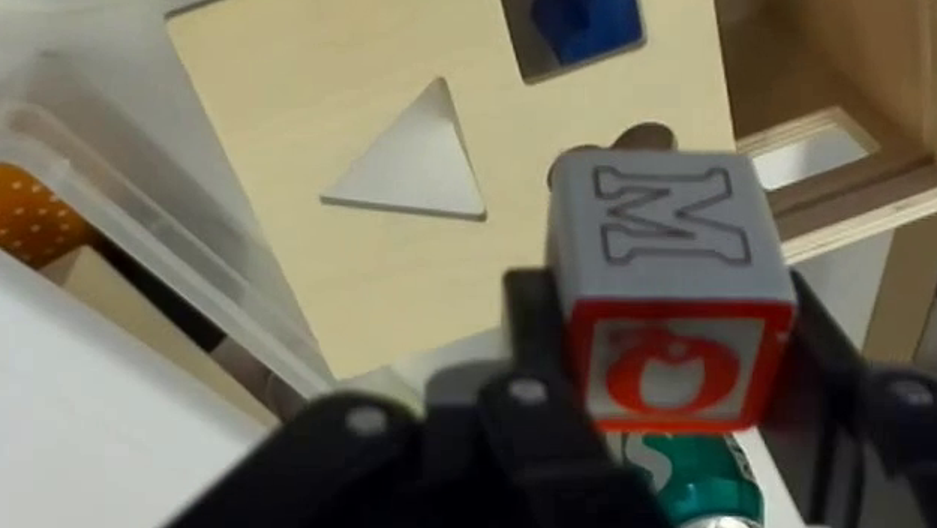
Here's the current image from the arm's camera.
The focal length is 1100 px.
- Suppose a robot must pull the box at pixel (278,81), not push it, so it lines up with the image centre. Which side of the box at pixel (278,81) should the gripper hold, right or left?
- Right.
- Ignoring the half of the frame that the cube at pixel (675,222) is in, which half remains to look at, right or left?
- Left.
